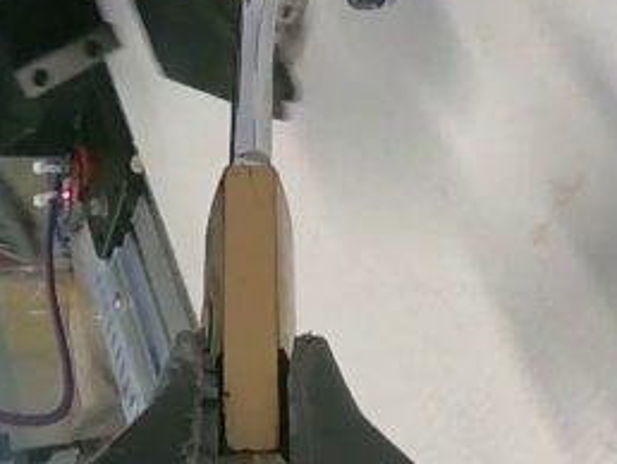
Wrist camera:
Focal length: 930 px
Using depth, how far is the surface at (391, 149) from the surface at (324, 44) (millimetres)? Approximately 57 millimeters
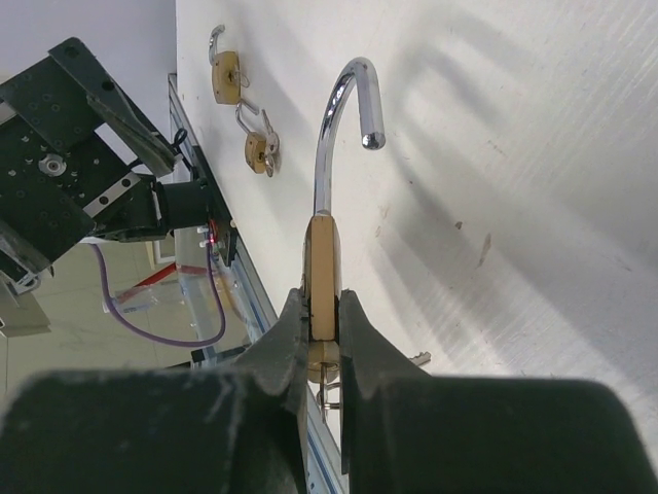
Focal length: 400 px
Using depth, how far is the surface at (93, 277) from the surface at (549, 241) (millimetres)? Approximately 3364 millimeters
